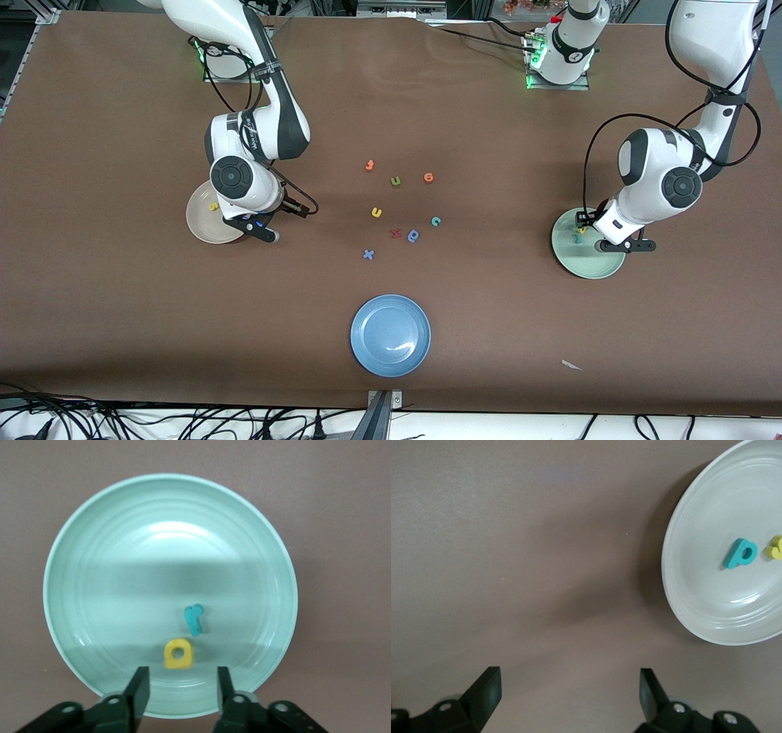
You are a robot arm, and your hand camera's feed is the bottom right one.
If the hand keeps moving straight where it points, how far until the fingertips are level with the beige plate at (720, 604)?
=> 0.093 metres
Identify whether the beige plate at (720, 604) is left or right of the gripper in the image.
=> right
